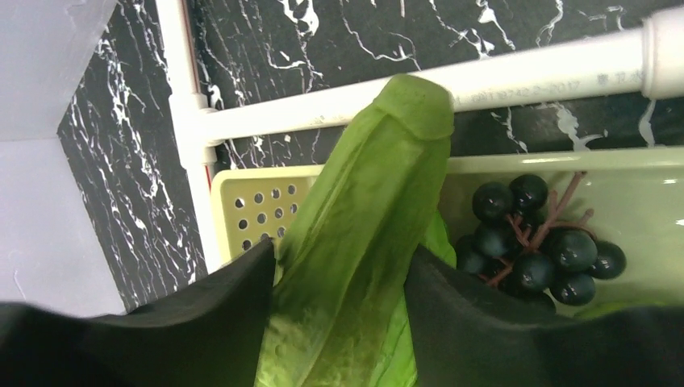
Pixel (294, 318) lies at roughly 5.0 inches from the camera.
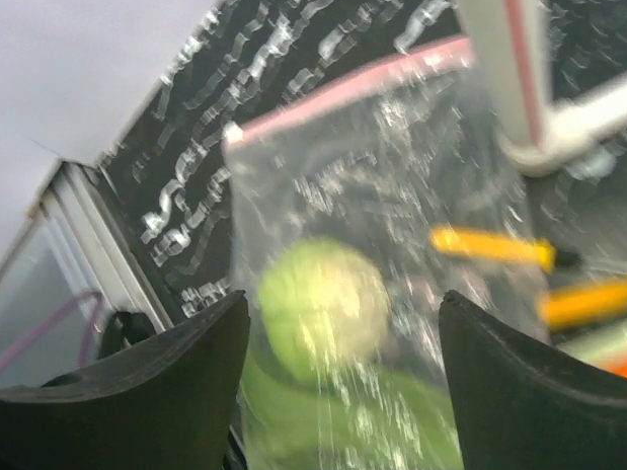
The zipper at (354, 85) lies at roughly 14.9 inches from the camera.
